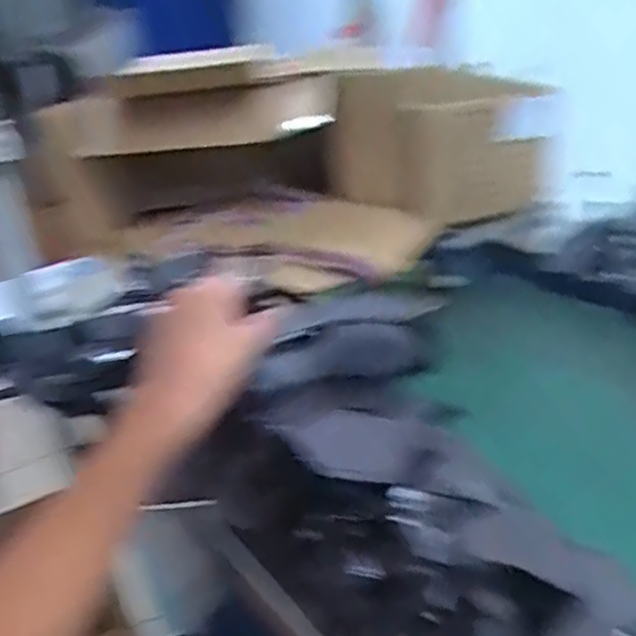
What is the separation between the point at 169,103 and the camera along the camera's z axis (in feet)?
3.874

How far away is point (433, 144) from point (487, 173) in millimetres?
113

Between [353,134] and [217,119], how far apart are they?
0.260m

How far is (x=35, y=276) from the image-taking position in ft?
4.127

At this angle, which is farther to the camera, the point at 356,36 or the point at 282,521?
the point at 356,36

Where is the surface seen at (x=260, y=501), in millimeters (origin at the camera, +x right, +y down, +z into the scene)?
(-51, 162, 601)

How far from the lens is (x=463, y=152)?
123.0cm

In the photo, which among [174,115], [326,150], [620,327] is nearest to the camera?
[620,327]

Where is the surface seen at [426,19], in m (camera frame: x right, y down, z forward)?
(0.390, -1.077, 2.454)

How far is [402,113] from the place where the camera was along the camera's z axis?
4.047 feet

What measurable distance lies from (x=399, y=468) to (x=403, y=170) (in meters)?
0.885

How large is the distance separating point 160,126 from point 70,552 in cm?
99.8

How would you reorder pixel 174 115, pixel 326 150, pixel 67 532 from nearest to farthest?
pixel 67 532 < pixel 174 115 < pixel 326 150

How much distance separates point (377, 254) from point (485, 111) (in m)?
0.322

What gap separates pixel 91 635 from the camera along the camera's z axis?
731 millimetres

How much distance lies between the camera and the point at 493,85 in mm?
1161

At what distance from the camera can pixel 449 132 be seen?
1.217 m

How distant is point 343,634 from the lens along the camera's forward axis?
0.544 metres

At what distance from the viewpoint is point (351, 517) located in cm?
54.3

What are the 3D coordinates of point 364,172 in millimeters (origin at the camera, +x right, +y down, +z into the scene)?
(95, -297, 1389)

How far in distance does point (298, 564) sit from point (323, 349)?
211mm

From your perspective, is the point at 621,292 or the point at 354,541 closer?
the point at 354,541

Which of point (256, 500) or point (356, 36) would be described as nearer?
point (256, 500)
